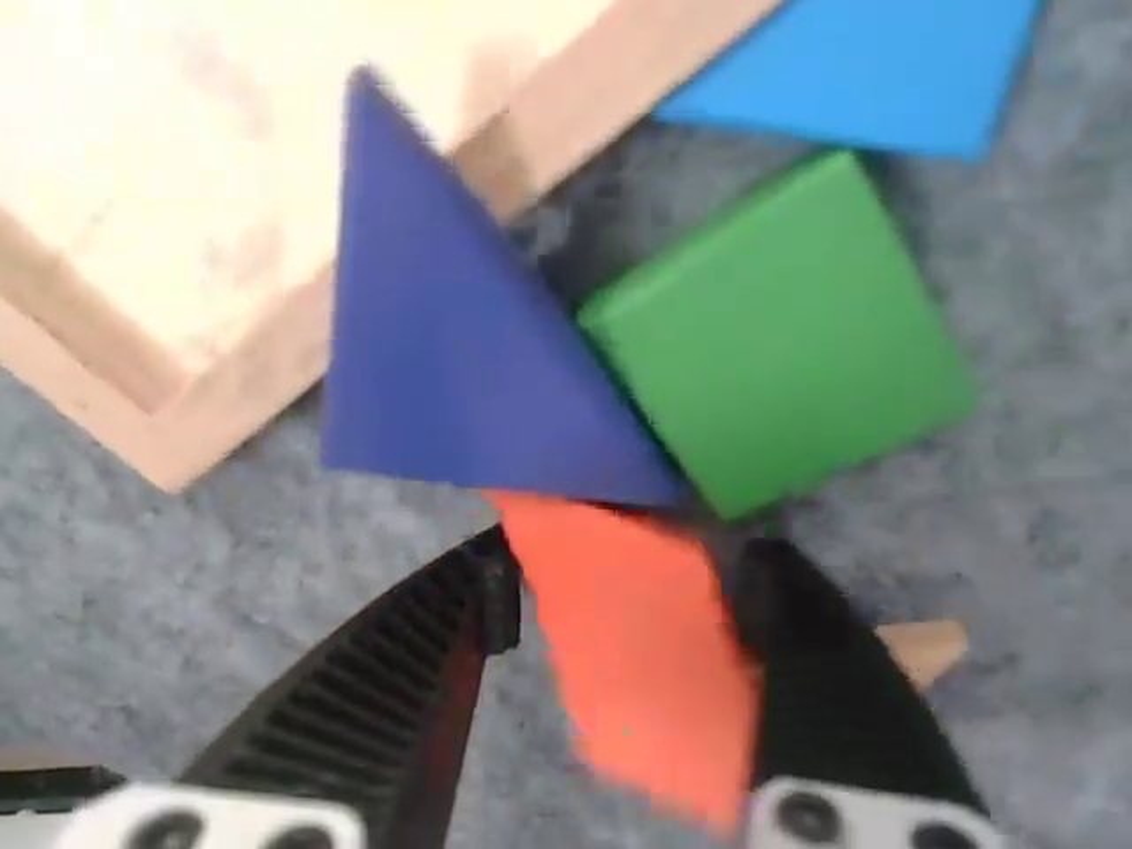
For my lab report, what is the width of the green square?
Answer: 3.4 centimetres
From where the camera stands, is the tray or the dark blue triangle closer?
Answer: The dark blue triangle
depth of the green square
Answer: 9.1 centimetres
